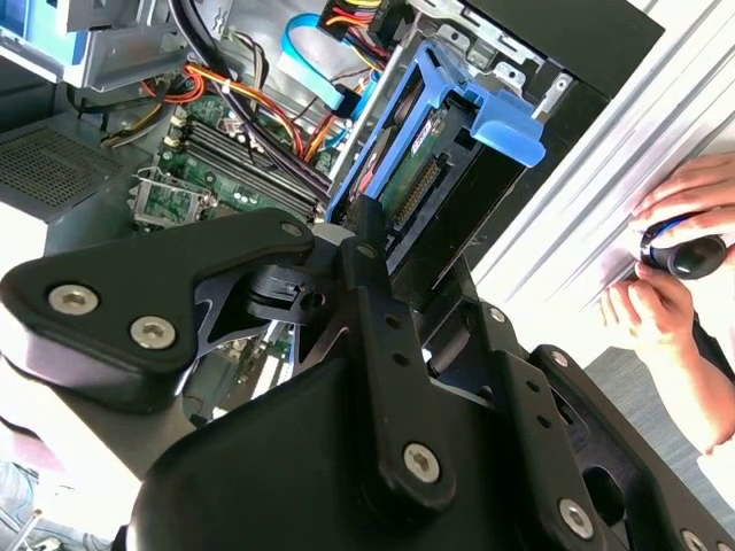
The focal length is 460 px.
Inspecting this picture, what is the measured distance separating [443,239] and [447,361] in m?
0.036

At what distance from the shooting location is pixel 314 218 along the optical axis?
430mm

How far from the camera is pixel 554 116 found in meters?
0.230

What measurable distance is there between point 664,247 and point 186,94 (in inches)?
17.11

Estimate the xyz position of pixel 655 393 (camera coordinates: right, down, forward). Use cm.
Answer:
(106.2, 44.2, 165.3)

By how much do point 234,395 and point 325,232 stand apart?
1.270 feet

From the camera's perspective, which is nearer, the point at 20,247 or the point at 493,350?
the point at 493,350

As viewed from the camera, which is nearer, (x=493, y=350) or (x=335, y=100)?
(x=493, y=350)

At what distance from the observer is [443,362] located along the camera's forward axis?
0.127m

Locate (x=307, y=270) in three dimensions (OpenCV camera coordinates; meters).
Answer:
(-0.014, -0.001, 0.108)

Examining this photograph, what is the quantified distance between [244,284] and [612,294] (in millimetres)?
447

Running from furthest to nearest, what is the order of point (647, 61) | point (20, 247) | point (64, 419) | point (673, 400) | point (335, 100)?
point (673, 400) > point (647, 61) > point (20, 247) > point (335, 100) > point (64, 419)

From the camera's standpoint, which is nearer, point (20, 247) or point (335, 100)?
point (335, 100)

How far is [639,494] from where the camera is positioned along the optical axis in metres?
0.087

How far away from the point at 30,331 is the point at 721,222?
0.456 meters

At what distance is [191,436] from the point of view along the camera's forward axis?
0.062 meters

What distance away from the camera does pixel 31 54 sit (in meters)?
0.245

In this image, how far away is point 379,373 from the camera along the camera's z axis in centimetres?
7.6

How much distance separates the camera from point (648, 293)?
1.392 ft

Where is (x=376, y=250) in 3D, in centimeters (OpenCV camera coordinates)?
(0.3, -0.6, 11.7)

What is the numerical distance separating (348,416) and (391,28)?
20.3 centimetres

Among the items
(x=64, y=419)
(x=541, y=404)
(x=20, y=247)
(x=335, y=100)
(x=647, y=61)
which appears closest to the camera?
(x=64, y=419)

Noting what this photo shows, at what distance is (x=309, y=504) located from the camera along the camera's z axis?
0.059 metres
